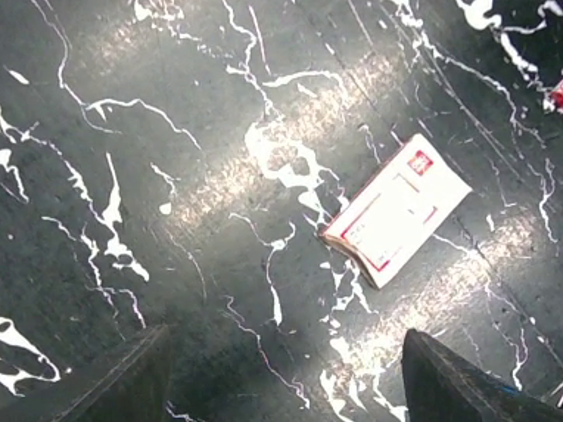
How far left or right should I steer the arm to line up with the small red-bordered box seen at (413, 194)?
Answer: right 60 millimetres
